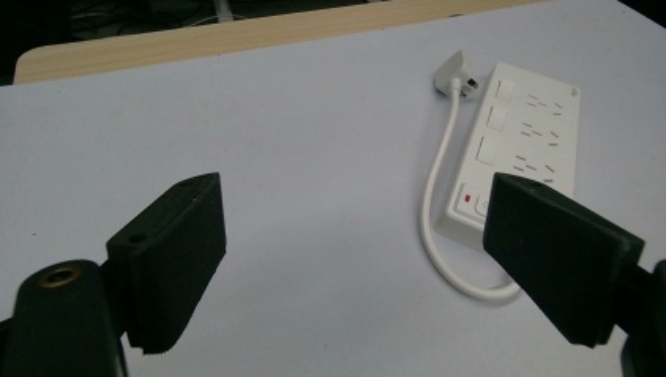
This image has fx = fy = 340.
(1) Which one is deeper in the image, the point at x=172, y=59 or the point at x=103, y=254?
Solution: the point at x=172, y=59
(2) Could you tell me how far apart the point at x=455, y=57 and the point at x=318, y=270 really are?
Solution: 255 millimetres
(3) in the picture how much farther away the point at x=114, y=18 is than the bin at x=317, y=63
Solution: no bin in view
